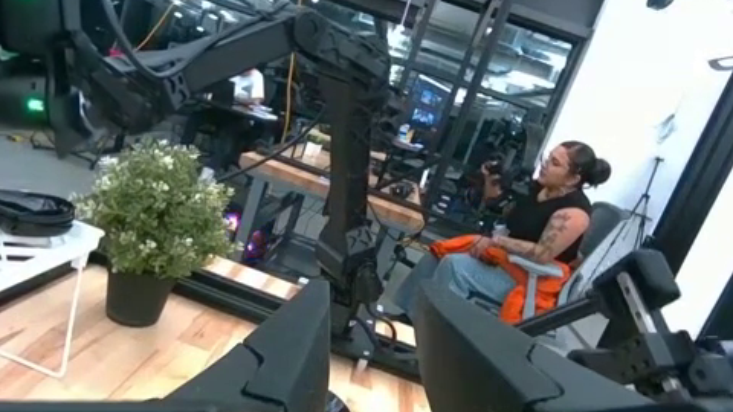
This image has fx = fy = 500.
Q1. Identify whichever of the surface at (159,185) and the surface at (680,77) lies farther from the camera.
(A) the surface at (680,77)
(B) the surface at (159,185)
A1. A

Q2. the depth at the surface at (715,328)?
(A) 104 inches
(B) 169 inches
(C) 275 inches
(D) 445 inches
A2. A

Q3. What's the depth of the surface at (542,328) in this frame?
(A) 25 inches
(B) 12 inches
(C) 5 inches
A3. A

